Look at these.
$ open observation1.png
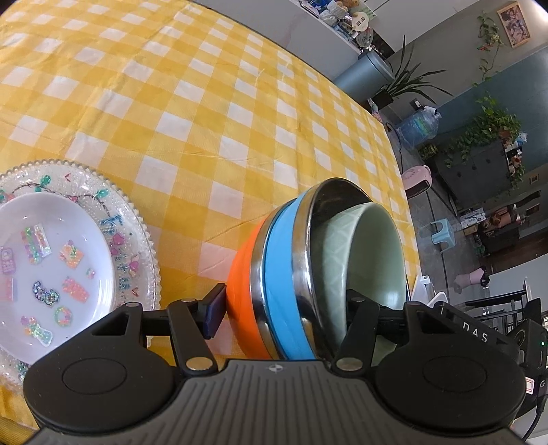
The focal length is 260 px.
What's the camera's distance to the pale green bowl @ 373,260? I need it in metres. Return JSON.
{"value_m": 0.172}
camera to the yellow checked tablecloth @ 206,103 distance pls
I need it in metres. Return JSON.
{"value_m": 0.241}
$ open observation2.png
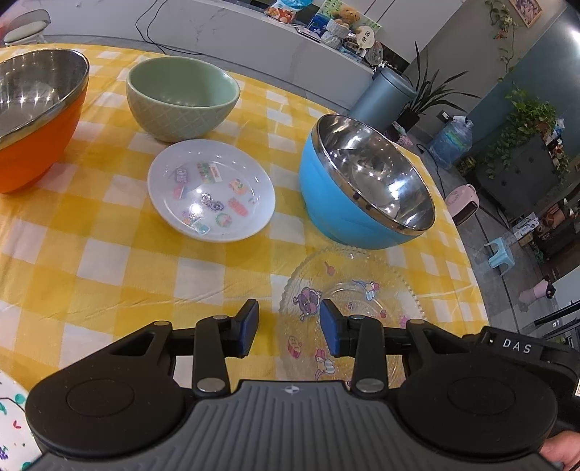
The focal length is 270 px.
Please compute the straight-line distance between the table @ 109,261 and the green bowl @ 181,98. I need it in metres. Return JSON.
{"value_m": 0.170}
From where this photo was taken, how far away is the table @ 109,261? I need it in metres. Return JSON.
{"value_m": 0.141}
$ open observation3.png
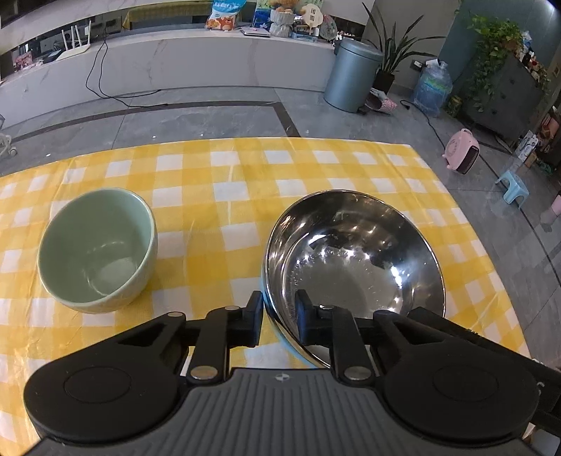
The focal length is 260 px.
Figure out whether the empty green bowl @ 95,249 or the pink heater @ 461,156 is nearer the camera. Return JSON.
{"value": "empty green bowl"}
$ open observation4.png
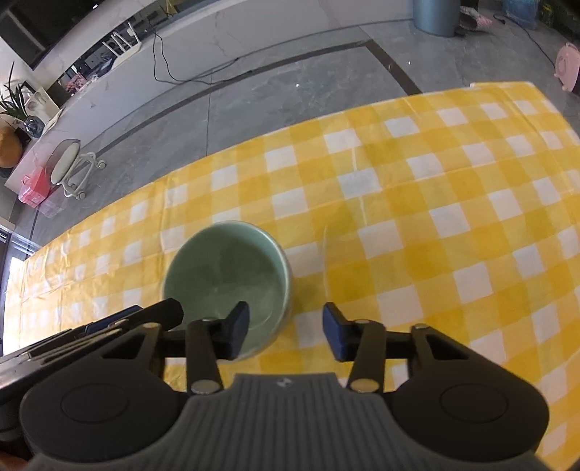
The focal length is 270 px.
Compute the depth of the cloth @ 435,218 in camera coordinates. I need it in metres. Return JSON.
{"value_m": 0.202}
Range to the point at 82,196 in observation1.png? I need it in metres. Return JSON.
{"value_m": 0.132}
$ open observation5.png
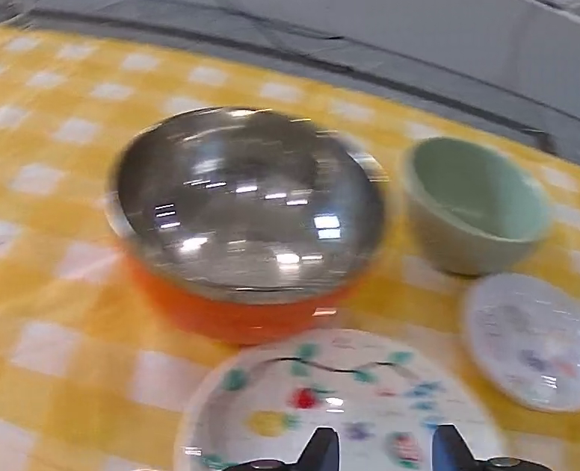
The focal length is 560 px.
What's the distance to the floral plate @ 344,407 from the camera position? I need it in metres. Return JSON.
{"value_m": 0.251}
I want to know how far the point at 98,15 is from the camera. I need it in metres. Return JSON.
{"value_m": 1.452}
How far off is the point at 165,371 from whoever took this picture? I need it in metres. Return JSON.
{"value_m": 0.255}
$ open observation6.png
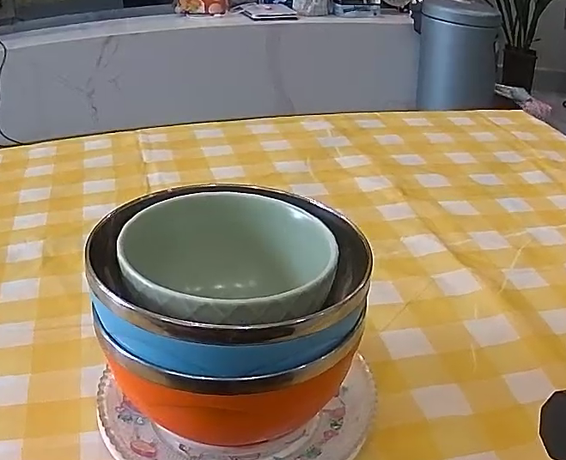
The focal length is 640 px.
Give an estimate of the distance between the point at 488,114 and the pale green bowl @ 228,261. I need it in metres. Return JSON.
{"value_m": 0.634}
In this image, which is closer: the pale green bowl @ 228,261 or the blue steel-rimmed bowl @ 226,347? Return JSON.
{"value": "blue steel-rimmed bowl"}
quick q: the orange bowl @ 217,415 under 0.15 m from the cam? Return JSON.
{"value": false}
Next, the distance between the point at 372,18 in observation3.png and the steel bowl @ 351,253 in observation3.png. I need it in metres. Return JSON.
{"value_m": 1.849}
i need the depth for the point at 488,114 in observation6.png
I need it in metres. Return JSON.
{"value_m": 0.830}
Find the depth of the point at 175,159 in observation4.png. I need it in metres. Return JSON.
{"value_m": 0.951}
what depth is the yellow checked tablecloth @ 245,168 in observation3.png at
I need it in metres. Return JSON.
{"value_m": 0.294}
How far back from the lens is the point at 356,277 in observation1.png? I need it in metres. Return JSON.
{"value_m": 0.177}
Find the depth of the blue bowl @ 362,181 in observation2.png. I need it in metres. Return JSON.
{"value_m": 0.245}
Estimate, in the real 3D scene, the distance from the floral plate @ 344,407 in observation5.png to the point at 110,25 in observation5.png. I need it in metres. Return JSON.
{"value_m": 1.446}
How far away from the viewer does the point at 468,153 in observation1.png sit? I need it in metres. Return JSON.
{"value_m": 1.987}
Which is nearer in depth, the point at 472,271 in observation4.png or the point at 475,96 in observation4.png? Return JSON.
{"value": "point at 472,271 in observation4.png"}
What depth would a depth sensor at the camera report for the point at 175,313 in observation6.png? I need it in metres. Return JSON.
{"value_m": 0.238}
